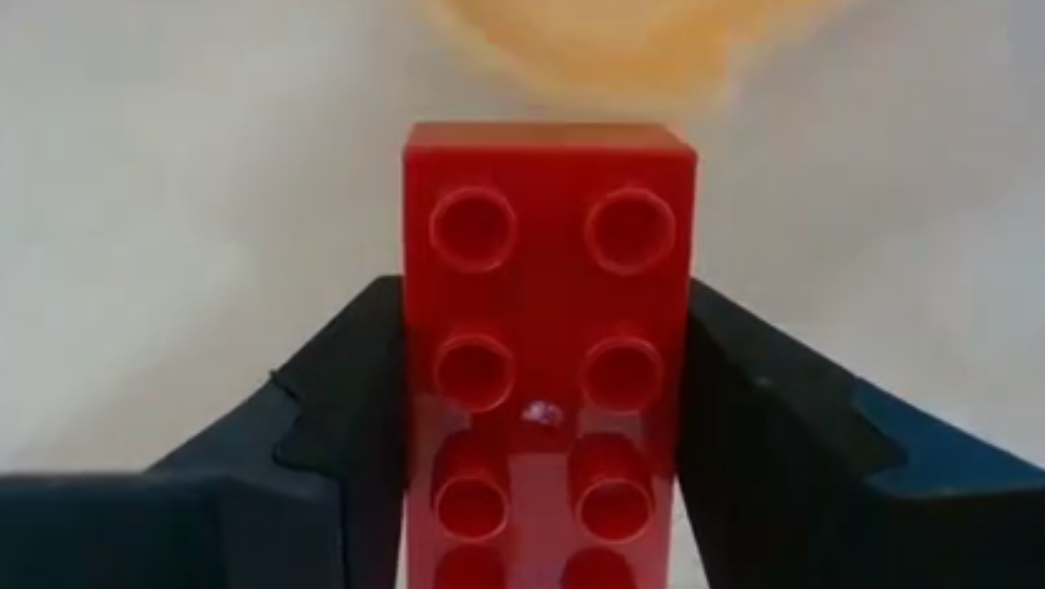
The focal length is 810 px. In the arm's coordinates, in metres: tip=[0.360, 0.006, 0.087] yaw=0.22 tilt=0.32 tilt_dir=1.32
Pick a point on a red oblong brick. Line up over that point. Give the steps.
Red oblong brick: pixel (550, 264)
Going straight down, the gripper lands at: (527, 322)
Offset right in the picture ≈ -0.003 m
Offset up in the picture ≈ 0.012 m
Picture right, in the arm's axes = (cos(yaw), sin(yaw)) = (cos(0.22), sin(0.22)) = (0.976, 0.218)
Picture up, in the arm's axes = (-sin(yaw), cos(yaw)) = (-0.218, 0.976)
Move = offset right * picture right + offset up * picture up = -0.003 * (0.976, 0.218) + 0.012 * (-0.218, 0.976) = (-0.006, 0.011) m
Goal = tip + move = (0.360, 0.006) + (-0.006, 0.011) = (0.354, 0.017) m
Distance to move = sqrt((-0.006)^2 + 0.011^2) = 0.013 m
Lined up already (within 0.02 m)? 0.013 < 0.02, so yes
